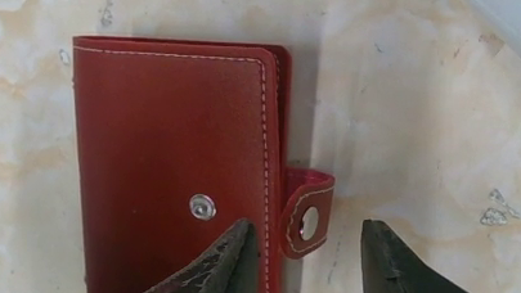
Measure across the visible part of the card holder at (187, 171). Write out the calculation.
Real size ≈ 8.5 cm
Edges: (81, 188), (331, 199)
Apparent size = √((331 - 81)² + (199 - 188)²) = 250 px
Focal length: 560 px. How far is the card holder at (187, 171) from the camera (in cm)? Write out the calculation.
Depth = focal length · real size / apparent size = 560 · 8.5 / 250 = 19.0 cm
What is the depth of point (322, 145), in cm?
19.1
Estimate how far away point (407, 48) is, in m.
0.180
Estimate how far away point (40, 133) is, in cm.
22.0
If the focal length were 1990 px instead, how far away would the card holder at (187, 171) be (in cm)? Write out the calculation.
Depth = focal length · real size / apparent size = 1990 · 8.5 / 250 = 67.7 cm
